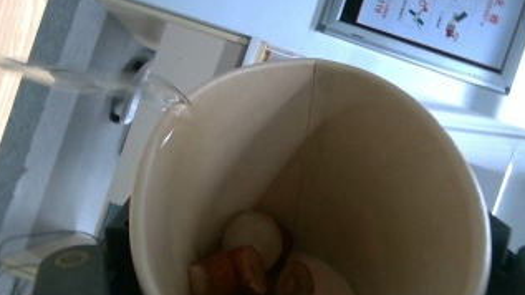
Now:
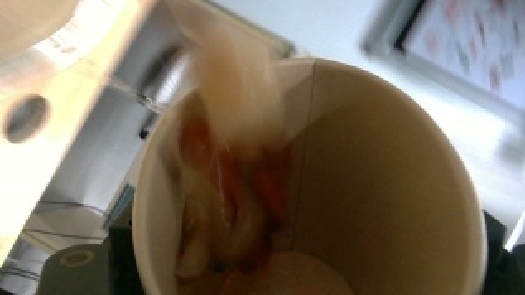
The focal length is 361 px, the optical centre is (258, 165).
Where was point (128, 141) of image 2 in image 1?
[108, 164]
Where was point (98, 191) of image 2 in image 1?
[89, 216]
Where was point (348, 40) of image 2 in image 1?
[303, 25]
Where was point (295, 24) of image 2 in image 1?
[248, 17]
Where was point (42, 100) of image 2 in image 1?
out of view
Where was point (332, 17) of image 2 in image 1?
[283, 5]
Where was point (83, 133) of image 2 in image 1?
[61, 161]
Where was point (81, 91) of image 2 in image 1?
out of view
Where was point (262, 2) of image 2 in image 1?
[212, 2]
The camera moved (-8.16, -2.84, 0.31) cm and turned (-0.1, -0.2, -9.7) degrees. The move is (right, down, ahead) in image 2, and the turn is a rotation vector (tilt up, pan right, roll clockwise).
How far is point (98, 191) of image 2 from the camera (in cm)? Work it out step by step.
Match in image 1: (89, 216)
Lens distortion: small
With the camera's turn undone = (89, 216) rotated by (0.1, 0.2, 9.7) degrees = (84, 186)
Parallax in x = 84 - 98 = -14 px
Pixels from centre = 84 - 258 = -174 px
Depth = (focal length * move right - pixels from centre * move ahead) / parallax = (361 * (-8.16) - (-174) * 0.31) / (-14) = (-2945.76 - (-53.94)) / (-14) = -2891.82 / (-14) = 206.6 cm
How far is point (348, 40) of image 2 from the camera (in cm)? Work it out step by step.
Match in image 1: (303, 25)
Lens distortion: small
With the camera's turn undone = (303, 25) rotated by (0.1, 0.2, 9.7) degrees = (327, 34)
Parallax in x = 327 - 348 = -21 px
Pixels from centre = 327 - 258 = 69 px
Depth = (focal length * move right - pixels from centre * move ahead) / parallax = (361 * (-8.16) - 69 * 0.31) / (-21) = (-2945.76 - 21.39) / (-21) = -2967.15 / (-21) = 141.3 cm
